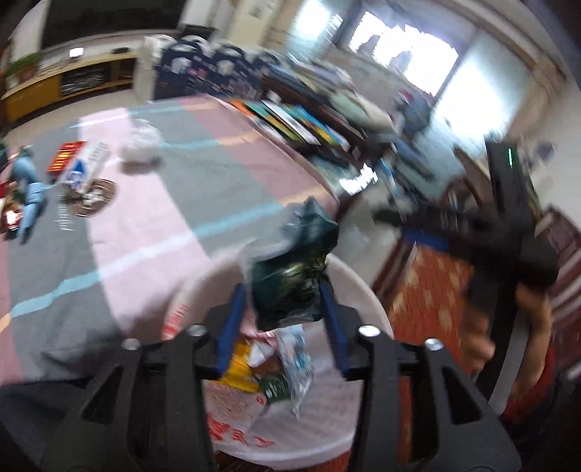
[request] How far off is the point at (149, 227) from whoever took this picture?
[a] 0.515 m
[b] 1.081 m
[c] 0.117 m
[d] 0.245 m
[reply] d
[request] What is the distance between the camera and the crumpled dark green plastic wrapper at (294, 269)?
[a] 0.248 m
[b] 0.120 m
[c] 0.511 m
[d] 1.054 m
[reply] b
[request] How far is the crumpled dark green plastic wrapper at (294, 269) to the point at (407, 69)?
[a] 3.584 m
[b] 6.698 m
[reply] a
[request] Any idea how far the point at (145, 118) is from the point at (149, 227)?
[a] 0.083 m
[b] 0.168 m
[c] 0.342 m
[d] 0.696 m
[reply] c
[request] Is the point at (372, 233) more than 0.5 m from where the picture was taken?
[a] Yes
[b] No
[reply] a
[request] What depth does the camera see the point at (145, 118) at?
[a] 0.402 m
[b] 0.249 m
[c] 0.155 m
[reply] a
